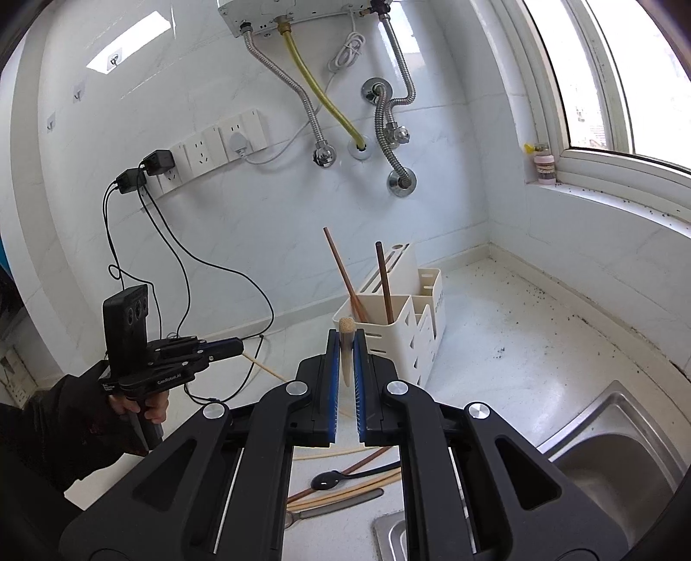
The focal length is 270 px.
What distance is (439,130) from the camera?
50.1 cm

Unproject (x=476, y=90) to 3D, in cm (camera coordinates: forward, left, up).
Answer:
(42.6, -28.9, 39.8)

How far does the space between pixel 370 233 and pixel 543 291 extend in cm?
40.2

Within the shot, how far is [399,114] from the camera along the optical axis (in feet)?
1.573

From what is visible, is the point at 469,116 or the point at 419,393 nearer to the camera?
the point at 419,393

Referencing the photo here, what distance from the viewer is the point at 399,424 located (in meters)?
0.066

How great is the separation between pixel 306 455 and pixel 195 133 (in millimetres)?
613

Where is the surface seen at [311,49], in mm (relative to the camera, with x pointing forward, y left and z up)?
(397, 66, 455)

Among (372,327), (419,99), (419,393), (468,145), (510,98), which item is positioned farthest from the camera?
(468,145)

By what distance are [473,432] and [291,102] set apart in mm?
560

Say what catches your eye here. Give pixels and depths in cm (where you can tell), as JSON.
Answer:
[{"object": "metal spoon", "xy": [337, 505]}, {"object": "black spoon", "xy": [330, 479], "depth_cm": 24.8}, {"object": "pale chopstick", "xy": [263, 367]}]

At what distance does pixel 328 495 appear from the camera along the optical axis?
0.235 metres

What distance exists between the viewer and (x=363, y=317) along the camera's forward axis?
0.321 metres

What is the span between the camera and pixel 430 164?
0.531 m

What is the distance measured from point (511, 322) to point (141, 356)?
560 millimetres

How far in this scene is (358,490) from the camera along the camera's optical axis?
0.234 m

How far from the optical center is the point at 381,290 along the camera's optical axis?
0.318 metres

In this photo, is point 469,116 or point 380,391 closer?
point 380,391
